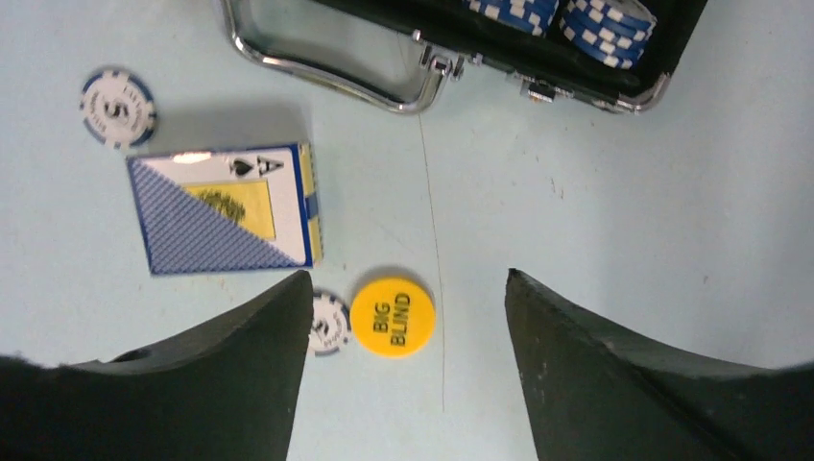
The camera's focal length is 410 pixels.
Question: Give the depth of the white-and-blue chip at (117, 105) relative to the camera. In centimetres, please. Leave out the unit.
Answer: 22.0

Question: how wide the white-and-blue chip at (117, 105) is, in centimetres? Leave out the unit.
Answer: 4.2

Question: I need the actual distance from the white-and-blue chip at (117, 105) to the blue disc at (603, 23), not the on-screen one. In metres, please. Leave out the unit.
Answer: 0.243

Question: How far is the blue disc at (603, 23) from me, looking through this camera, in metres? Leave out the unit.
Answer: 0.169

